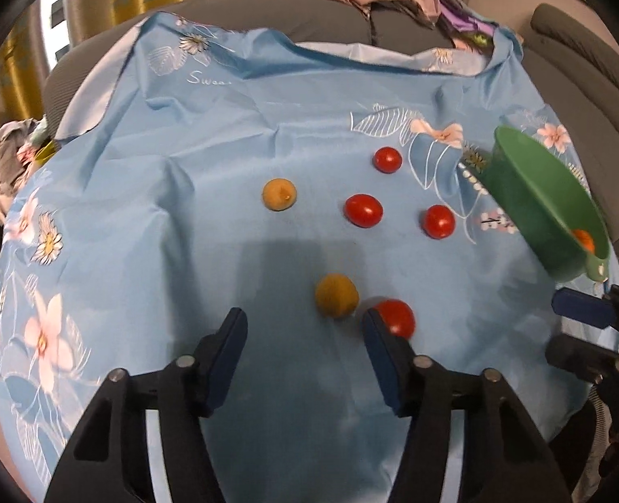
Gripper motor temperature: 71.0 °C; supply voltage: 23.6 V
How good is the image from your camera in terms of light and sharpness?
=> The image is fairly clear but slightly soft, with dim, even indoor lighting and faint shadows.
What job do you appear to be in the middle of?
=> I seem to be picking up small round produce, probably to put it in a container.
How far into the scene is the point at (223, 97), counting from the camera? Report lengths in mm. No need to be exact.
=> approximately 252 mm
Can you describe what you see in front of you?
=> Four small red tomatoes and two yellowish-tan round fruits lie on a blue flowered cloth over a sofa, with a green container at the right and black gripper fingers in the foreground.
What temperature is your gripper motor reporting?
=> 71.0 °C
